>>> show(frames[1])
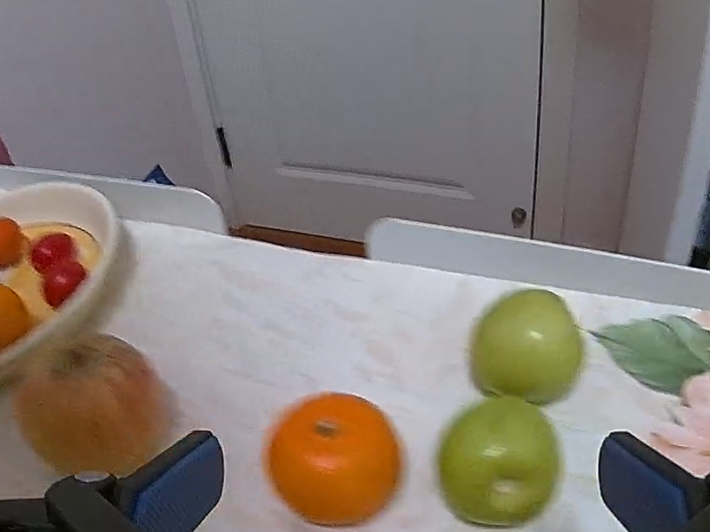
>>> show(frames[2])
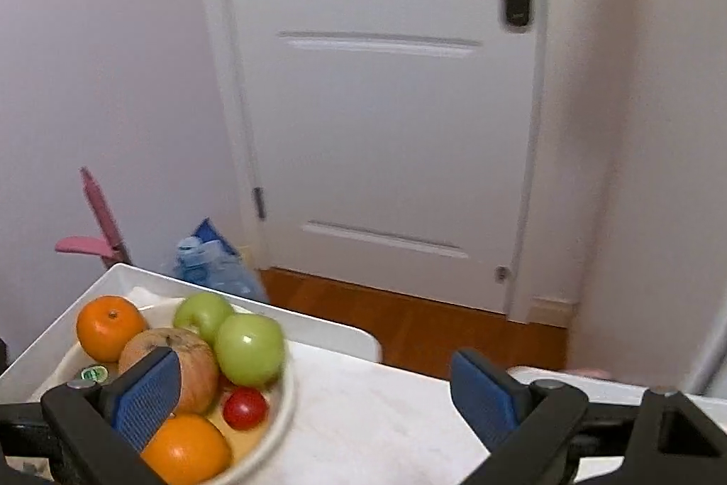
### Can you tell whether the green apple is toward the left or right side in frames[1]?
right

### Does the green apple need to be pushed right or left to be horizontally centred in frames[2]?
right

